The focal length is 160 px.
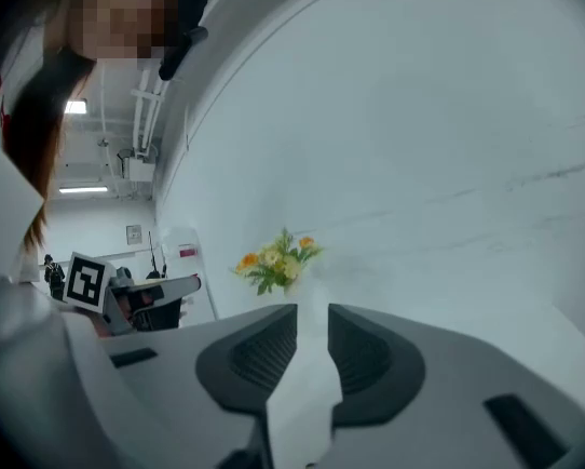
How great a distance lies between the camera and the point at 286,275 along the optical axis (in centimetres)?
37.7

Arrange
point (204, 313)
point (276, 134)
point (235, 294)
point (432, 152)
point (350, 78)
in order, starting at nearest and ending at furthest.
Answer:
1. point (432, 152)
2. point (350, 78)
3. point (276, 134)
4. point (235, 294)
5. point (204, 313)

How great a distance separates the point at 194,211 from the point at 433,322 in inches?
59.24

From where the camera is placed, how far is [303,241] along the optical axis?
38.2 cm

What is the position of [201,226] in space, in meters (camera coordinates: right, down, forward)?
(-0.673, -0.054, 1.134)

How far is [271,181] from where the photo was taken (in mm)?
577

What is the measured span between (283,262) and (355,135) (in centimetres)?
36.2

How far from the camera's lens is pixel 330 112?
38.5 centimetres

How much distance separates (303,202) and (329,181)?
4.23 inches

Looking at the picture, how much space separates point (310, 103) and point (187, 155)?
1.393m

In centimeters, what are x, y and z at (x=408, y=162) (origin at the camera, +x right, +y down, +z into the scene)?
(25.1, -15.6, 28.3)

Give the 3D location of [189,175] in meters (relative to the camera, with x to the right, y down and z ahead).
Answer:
(-0.905, -0.496, 1.259)

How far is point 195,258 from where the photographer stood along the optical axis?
121.7cm

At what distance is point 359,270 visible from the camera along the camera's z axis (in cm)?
39.5

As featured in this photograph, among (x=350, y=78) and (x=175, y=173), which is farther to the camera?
(x=175, y=173)

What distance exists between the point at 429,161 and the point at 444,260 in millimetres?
216

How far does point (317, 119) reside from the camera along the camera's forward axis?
1.361ft

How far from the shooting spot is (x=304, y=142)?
457 mm

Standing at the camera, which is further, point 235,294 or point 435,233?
point 235,294

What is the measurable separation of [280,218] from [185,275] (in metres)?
1.052

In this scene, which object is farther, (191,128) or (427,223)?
(191,128)

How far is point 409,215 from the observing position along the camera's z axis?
30.0 centimetres

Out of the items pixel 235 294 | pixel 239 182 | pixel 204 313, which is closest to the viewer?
pixel 239 182
